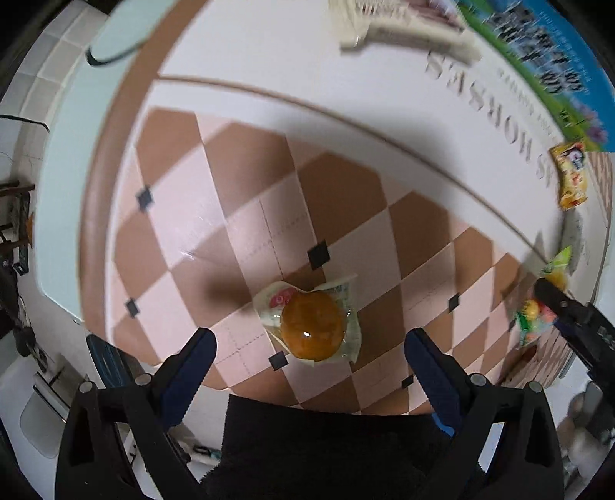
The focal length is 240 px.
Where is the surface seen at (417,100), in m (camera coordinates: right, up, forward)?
(0.064, 0.095, 0.105)

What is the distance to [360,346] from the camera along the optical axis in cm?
15.5

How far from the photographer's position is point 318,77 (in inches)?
3.90

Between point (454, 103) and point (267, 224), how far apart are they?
14.3 cm

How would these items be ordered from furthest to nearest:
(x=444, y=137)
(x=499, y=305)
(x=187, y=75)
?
1. (x=499, y=305)
2. (x=444, y=137)
3. (x=187, y=75)

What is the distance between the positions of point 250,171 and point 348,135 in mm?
56

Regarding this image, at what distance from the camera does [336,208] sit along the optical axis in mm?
126

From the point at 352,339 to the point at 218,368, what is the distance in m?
0.098

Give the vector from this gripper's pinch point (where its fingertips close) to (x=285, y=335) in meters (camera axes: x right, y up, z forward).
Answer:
(-0.013, -0.008, 0.001)

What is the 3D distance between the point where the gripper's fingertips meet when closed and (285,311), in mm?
15

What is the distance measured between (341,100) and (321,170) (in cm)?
4.1

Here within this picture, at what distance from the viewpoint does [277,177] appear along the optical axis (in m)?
0.118

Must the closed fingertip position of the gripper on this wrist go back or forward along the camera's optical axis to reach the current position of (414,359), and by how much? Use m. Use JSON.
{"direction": "back", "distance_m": 0.041}

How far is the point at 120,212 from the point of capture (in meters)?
0.112

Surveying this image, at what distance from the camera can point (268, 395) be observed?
163 mm

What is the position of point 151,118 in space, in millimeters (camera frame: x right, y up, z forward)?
(-93, 84, 97)

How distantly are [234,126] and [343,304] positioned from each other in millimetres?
121

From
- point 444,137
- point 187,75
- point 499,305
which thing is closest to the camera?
point 187,75

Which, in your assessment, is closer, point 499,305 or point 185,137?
point 185,137

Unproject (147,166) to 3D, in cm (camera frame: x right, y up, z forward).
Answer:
(-9.4, 5.5, 10.6)

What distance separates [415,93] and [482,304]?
0.540 ft

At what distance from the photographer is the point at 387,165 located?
0.120 meters

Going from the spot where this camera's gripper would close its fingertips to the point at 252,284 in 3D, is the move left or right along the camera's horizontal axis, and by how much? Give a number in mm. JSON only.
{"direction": "left", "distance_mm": 33}

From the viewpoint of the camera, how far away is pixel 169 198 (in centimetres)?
11.4

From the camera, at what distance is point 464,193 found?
0.411ft
